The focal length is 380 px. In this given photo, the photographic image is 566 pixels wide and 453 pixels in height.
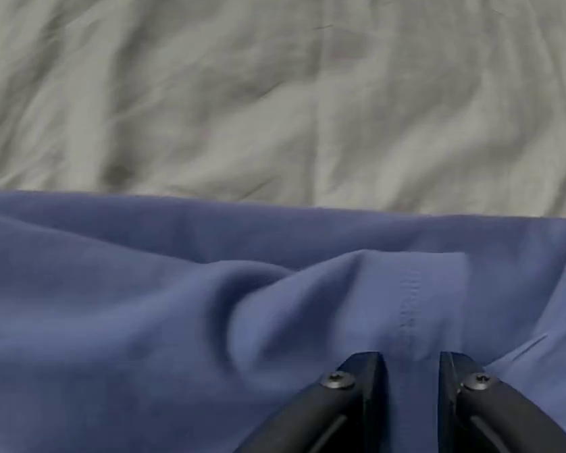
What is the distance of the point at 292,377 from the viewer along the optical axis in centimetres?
11.9

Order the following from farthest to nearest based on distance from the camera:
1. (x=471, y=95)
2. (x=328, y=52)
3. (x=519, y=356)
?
(x=471, y=95), (x=328, y=52), (x=519, y=356)

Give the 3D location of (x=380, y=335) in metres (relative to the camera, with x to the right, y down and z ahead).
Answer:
(0.030, 0.036, 0.119)

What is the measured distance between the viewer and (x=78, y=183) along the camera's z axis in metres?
0.127

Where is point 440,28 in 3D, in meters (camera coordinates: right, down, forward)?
(0.090, -0.122, 0.200)

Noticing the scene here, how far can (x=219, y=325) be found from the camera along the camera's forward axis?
0.393 feet

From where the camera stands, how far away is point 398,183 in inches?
6.35

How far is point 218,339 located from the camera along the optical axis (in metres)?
0.119

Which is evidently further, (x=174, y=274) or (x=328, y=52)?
(x=328, y=52)

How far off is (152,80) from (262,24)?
0.058 meters

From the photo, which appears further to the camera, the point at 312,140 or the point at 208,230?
the point at 312,140

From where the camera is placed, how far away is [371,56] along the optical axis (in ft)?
0.580

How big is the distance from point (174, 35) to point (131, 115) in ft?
0.136

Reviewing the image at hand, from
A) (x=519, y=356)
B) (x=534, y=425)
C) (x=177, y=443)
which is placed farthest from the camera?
(x=519, y=356)

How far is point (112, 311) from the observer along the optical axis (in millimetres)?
115

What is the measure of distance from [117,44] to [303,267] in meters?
0.117

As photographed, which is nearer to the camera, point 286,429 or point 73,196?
point 286,429

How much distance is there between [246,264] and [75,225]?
58 mm

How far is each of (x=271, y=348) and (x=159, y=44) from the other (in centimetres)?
12.5

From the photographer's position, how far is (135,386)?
0.110m

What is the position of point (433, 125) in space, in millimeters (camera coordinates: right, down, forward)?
(74, -51, 176)

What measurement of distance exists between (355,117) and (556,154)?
14.9 centimetres

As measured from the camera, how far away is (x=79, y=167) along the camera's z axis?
0.129 metres
